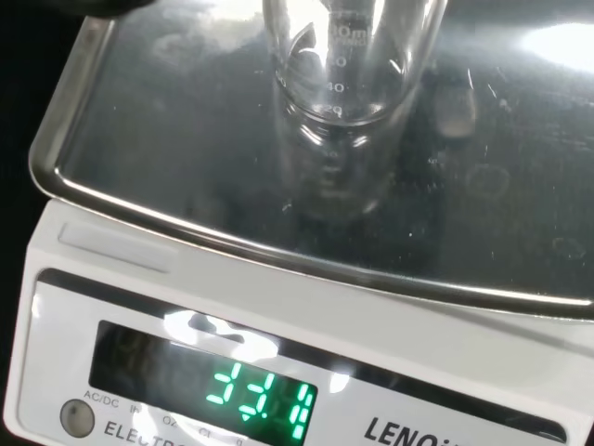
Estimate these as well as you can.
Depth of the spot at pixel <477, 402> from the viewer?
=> 174 mm.
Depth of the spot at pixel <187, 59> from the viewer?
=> 191 mm.
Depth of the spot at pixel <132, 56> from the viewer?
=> 191 mm.
